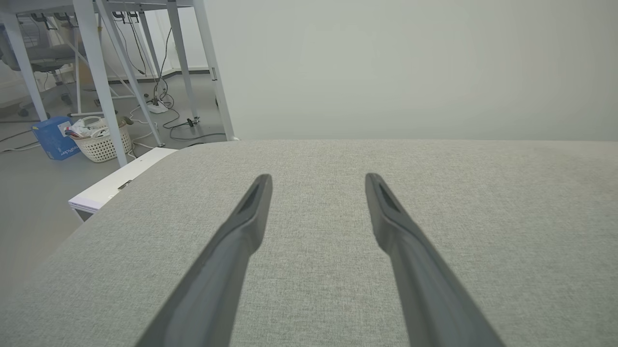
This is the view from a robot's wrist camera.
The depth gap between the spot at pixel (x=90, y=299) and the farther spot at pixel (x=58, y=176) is 96.9 centimetres.
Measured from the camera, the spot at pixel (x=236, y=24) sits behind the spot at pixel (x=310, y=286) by 37.4 centimetres.
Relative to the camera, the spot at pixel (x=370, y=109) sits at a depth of 64.9 centimetres.
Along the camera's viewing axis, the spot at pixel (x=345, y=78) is 61.4 centimetres out.
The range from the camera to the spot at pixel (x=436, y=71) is 57.0 centimetres.
